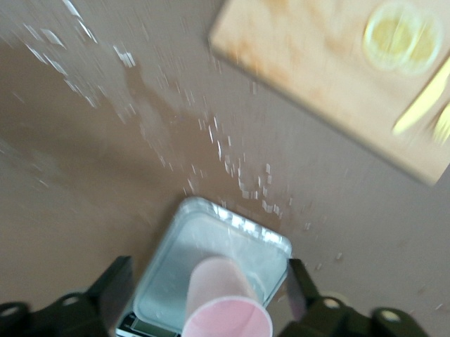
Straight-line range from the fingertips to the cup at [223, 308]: 9.0 cm.
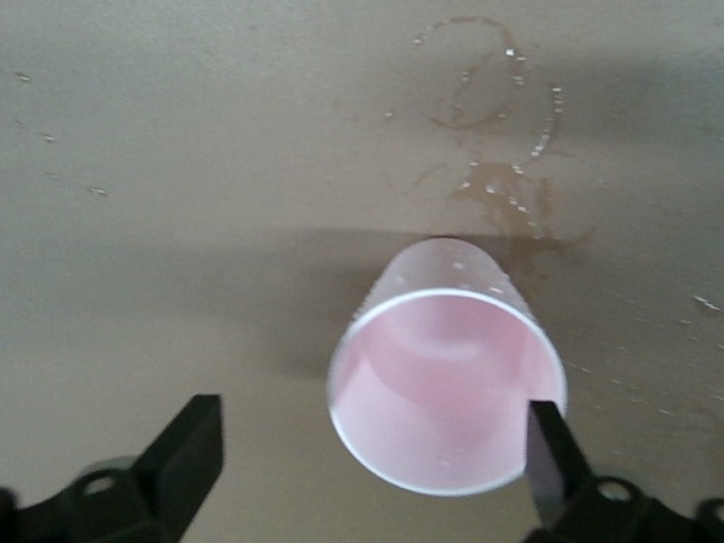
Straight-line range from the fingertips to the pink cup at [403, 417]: 5.5 cm.
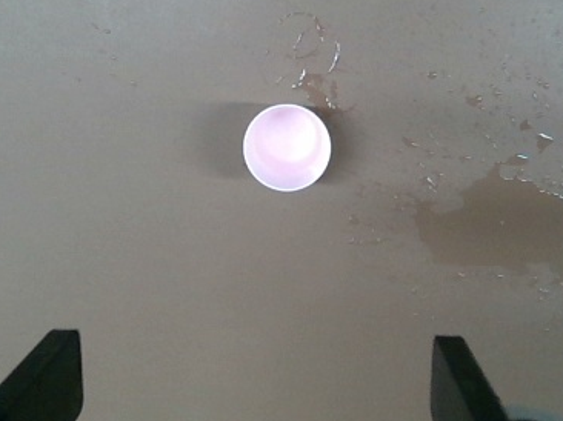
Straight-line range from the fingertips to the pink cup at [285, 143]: 41.4 cm.
